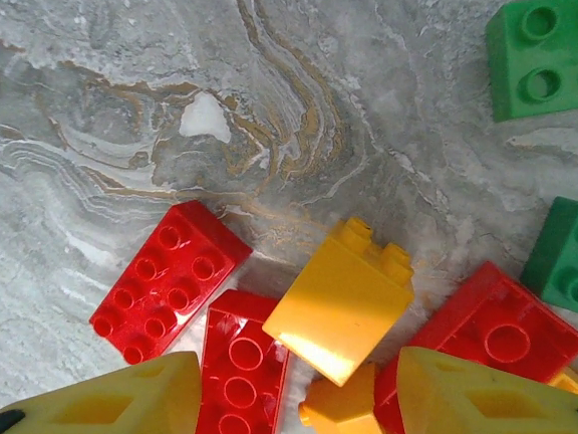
Should the operator aim the camera further left or right to frame the long red lego near <192, 252> in the middle?
Answer: Left
Turned a quarter turn counterclockwise, would the yellow brick near <350, 292> sit above the long red lego near <192, 252> in the picture?
Answer: Yes
